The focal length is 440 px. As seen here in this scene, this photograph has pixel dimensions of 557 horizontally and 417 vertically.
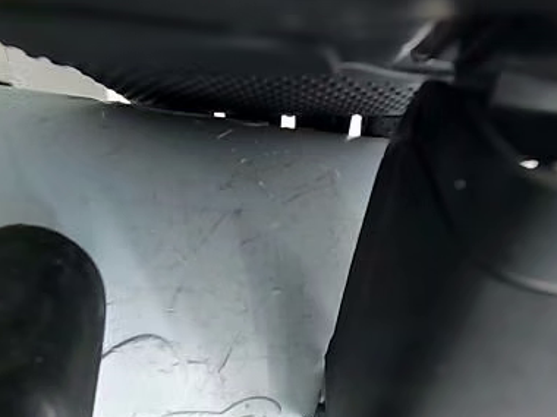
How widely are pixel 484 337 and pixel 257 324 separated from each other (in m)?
0.05

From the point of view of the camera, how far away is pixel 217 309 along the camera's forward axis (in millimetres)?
81

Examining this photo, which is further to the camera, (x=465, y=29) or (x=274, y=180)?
(x=274, y=180)

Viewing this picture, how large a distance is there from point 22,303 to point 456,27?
0.187 feet

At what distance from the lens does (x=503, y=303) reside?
41mm

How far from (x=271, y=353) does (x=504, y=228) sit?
5.3cm

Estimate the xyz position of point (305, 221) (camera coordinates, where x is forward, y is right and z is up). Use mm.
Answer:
(86, 5, -3)

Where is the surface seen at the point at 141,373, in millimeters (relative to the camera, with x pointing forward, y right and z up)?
(77, -25, -30)

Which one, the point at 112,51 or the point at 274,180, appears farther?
the point at 274,180

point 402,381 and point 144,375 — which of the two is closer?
point 402,381

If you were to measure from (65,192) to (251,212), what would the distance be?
33 millimetres

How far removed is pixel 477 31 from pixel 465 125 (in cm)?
1.0

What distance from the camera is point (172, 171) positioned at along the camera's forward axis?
3.27 inches

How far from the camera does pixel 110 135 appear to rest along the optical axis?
8.1 cm

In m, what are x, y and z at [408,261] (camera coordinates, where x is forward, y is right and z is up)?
(0.048, 0.015, -0.006)

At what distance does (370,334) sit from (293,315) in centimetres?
3.0

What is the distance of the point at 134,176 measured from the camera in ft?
0.27

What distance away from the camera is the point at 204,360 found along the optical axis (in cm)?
7.9

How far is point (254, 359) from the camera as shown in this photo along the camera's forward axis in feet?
0.26

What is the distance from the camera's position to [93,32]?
0.05 metres

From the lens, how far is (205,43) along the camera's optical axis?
0.05m
